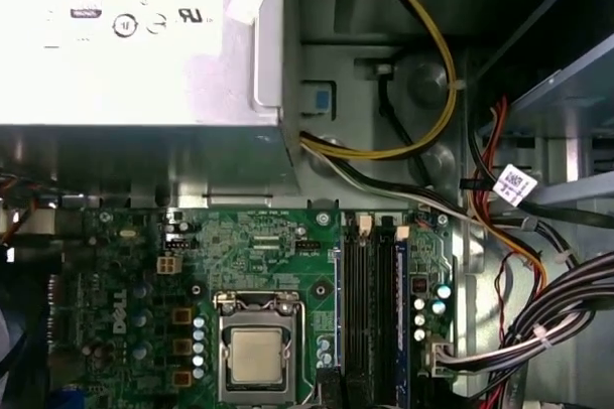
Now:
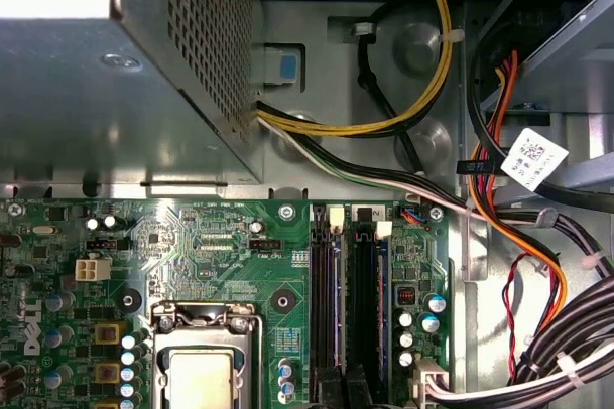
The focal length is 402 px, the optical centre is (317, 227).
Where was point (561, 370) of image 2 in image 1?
[536, 336]
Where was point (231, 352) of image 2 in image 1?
[280, 330]
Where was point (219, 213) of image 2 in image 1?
[268, 219]
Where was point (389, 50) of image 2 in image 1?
[404, 86]
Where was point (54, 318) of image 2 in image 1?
[137, 304]
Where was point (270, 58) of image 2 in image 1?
[307, 92]
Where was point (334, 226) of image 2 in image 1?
[363, 230]
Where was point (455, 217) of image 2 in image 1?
[458, 222]
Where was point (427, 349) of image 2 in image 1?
[436, 327]
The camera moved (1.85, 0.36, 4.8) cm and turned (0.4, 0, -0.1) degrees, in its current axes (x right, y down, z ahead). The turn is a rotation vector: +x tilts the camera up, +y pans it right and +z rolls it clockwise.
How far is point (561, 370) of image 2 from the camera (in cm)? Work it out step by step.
In image 1: (536, 336)
Lens distortion: small
With the camera's turn undone = (536, 336) rotated by (-0.4, 0, 0.1) degrees = (536, 339)
Disparity in y = 339 − 370 = -31 px
Pixels from centre = 339 − 227 = 112 px
Depth = (focal length × move down − pixels from centre × move ahead) / disparity = (402 × 0.36 − 112 × 4.8) / (-31) = (144.72 − 537.6) / (-31) = -392.88 / (-31) = 12.7 cm
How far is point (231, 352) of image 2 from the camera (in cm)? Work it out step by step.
In image 1: (280, 330)
Lens distortion: small
With the camera's turn undone = (280, 330) rotated by (-0.4, 0, 0.1) degrees = (280, 333)
Disparity in x = 280 − 231 = 49 px
Pixels from centre = 280 − 317 = -37 px
Depth = (focal length × move right − pixels from centre × move ahead) / disparity = (402 × 1.85 − (-37) × 4.8) / 49 = (743.7 − (-177.6)) / 49 = 921.3 / 49 = 18.8 cm
